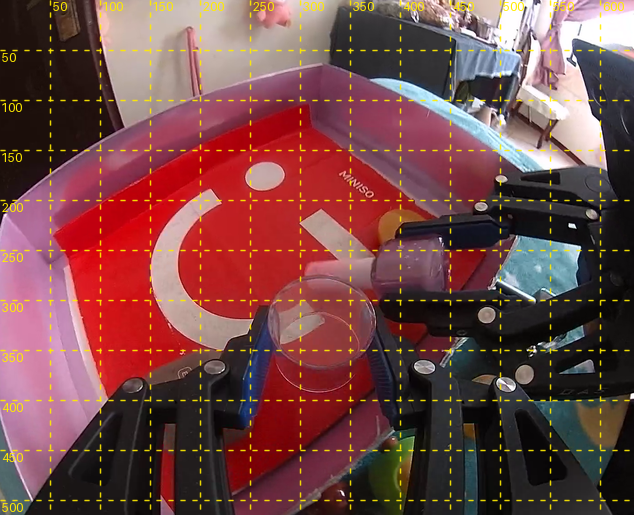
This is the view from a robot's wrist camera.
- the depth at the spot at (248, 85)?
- 189 mm
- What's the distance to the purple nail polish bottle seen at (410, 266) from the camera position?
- 120 mm
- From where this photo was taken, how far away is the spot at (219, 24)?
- 750 mm
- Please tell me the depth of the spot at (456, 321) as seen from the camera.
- 94 mm
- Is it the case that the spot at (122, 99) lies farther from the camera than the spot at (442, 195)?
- yep
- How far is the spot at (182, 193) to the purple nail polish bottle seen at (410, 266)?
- 174 mm
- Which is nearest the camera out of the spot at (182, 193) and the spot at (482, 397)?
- the spot at (482, 397)
